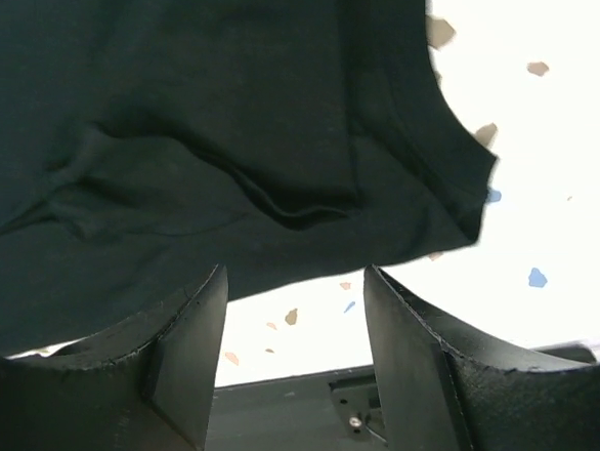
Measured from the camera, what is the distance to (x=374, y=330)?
130mm

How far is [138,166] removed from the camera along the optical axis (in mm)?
263

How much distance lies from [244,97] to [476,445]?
0.689ft

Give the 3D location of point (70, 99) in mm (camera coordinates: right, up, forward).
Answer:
(-143, 78, 247)

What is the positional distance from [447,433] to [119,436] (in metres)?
0.05

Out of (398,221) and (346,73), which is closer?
(346,73)

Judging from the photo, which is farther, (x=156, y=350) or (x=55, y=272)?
(x=55, y=272)

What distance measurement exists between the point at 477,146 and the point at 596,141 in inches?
2.54

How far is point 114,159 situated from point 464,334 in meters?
0.24

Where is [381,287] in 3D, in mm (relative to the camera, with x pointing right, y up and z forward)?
(24, -19, 121)

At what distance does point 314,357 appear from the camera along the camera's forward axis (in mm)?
332

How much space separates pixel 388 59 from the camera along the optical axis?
0.710 ft

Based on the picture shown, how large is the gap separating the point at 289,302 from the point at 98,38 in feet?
0.70

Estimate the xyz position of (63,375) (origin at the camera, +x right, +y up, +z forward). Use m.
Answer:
(-0.028, -0.018, 0.046)

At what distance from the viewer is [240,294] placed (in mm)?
303

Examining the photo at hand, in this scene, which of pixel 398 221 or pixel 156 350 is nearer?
pixel 156 350

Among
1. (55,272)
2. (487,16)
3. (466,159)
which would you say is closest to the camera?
(487,16)

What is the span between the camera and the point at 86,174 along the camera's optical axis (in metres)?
0.27

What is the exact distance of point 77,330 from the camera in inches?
13.55

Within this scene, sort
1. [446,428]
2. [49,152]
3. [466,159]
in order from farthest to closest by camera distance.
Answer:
[49,152]
[466,159]
[446,428]

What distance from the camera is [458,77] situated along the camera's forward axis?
0.22m

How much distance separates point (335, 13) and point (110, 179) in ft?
0.58

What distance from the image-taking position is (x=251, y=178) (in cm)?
25.5
